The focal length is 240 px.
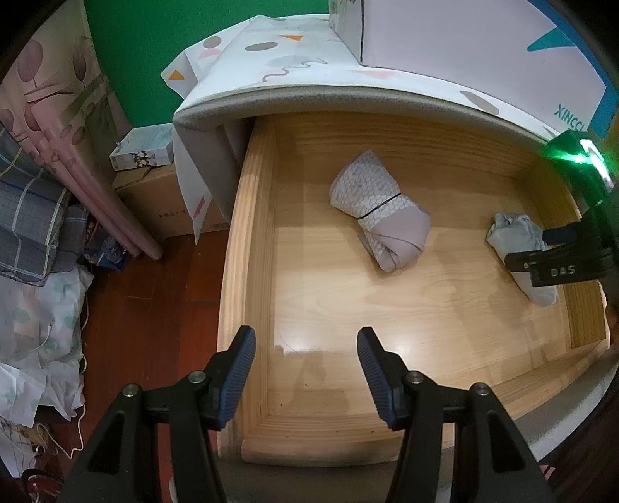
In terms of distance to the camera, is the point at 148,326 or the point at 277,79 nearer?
the point at 277,79

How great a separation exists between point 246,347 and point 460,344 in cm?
18.4

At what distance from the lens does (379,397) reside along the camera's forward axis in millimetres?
73

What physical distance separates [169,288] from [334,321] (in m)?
0.521

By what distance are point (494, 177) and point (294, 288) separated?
0.318m

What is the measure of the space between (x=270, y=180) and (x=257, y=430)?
0.640 feet

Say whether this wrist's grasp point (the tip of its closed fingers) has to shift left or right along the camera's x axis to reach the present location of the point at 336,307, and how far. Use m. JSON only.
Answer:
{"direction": "right", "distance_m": 0.025}

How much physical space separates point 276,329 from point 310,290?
4.3 centimetres

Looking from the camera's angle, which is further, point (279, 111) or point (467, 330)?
point (467, 330)

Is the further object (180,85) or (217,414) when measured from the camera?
(180,85)

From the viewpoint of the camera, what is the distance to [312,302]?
0.638 feet

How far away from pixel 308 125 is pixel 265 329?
199 mm

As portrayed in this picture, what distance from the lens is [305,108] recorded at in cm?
11.2

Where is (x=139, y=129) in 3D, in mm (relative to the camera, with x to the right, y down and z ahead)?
(-423, -345, 419)

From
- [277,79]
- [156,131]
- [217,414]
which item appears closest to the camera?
[217,414]

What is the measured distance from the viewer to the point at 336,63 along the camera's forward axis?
4.56 inches

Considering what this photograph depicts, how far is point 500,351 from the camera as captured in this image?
163 millimetres

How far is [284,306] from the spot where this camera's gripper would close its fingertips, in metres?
0.066

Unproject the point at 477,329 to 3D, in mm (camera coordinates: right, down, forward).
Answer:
(162, 60, 175)

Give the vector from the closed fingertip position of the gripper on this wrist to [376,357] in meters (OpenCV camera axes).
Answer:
(0.027, 0.000, -0.047)

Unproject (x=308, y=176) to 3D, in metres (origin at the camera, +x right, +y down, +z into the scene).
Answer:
(0.003, -0.097, 0.246)

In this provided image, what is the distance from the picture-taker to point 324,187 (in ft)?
0.786

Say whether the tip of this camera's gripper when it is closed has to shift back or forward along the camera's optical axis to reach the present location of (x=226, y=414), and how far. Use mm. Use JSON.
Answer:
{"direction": "back", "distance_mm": 68}

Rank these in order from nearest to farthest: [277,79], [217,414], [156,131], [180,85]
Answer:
1. [217,414]
2. [277,79]
3. [180,85]
4. [156,131]

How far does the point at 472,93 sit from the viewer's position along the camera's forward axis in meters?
0.104

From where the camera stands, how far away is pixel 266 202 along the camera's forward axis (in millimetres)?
184

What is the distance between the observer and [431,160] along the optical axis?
248 mm
